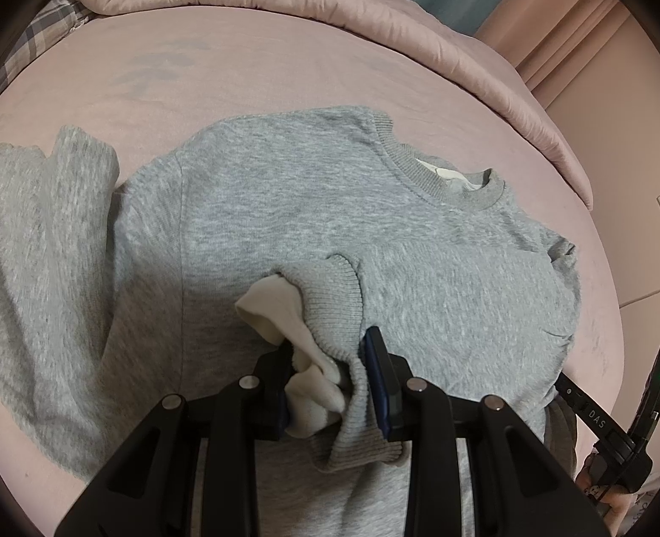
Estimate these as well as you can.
| sensor-to-point at column 363, row 249 distance (inches) | 5.2 |
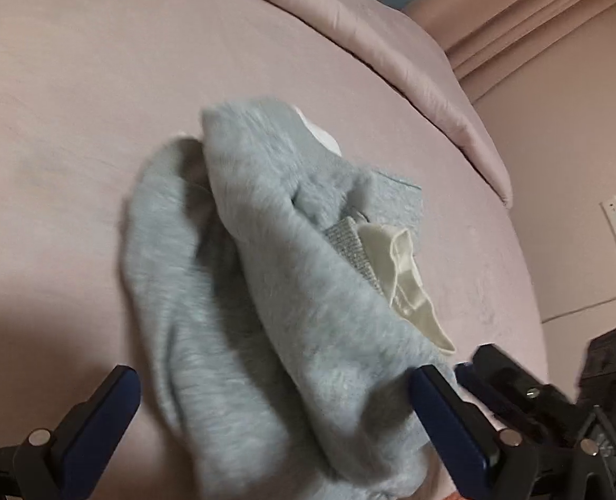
| sensor-to-point at column 468, row 475 distance (inches) | 2.4 |
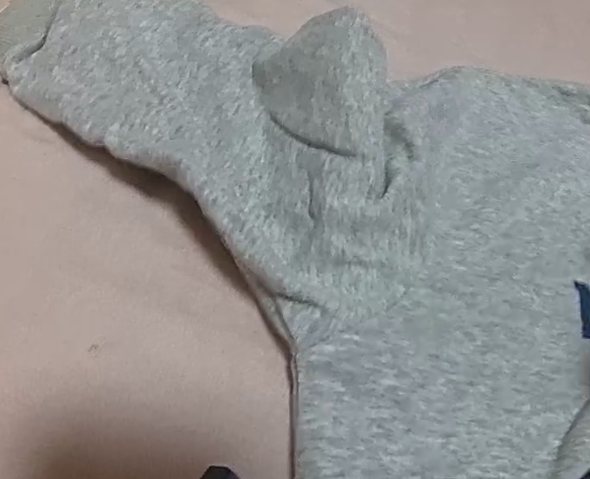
| sensor-to-point at column 268, row 421 distance (inches) | 6.6 |
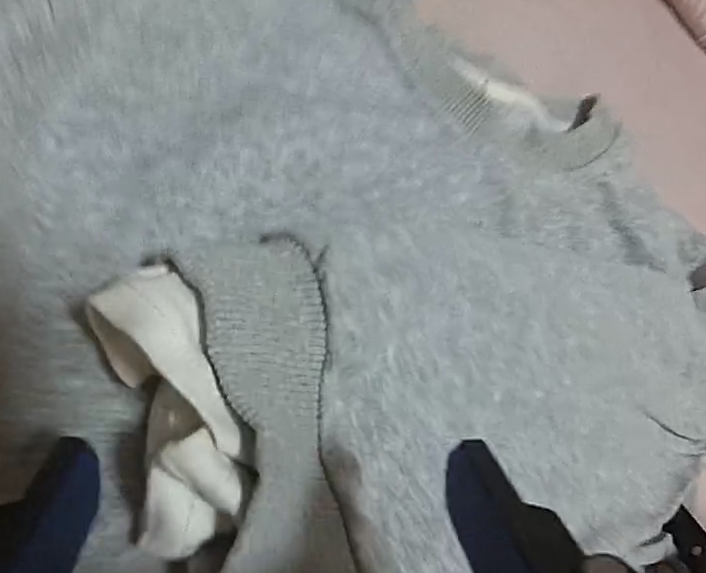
| sensor-to-point at column 351, row 299 distance (inches) | 6.7 |
